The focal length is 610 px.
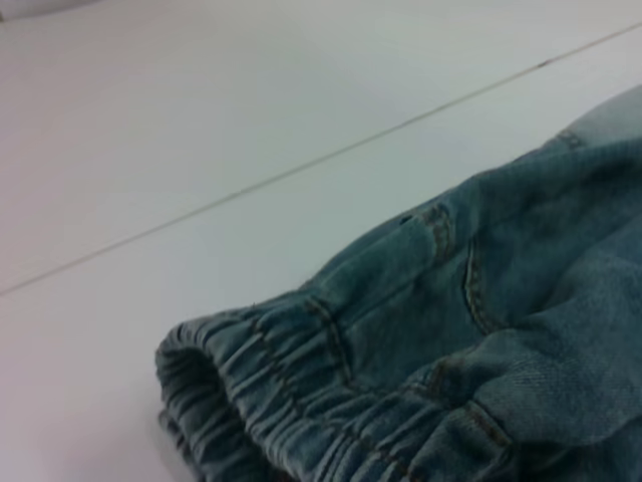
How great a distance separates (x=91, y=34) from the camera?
761mm

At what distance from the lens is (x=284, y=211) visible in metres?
0.388

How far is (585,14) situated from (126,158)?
0.473 meters

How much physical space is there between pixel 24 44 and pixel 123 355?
0.606 m

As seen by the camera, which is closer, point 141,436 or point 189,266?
point 141,436

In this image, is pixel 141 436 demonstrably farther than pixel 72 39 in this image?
No

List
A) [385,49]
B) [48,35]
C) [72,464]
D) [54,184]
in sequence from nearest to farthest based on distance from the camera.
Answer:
[72,464] < [54,184] < [385,49] < [48,35]

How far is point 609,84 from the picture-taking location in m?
0.488

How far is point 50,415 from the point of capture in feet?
0.902

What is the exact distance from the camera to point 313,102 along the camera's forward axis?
1.698ft

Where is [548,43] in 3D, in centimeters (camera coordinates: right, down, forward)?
(21.6, -18.5, 57.0)

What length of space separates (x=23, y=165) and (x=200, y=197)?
0.169 metres

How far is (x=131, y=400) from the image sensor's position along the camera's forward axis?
10.88 inches

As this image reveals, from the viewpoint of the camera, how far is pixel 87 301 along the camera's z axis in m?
0.337

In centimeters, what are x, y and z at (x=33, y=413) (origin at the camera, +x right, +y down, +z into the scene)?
(-12.6, 7.6, 27.7)

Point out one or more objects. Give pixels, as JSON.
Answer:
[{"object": "elastic waist", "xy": [292, 403]}]

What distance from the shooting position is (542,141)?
428mm

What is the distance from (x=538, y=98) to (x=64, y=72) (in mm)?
477
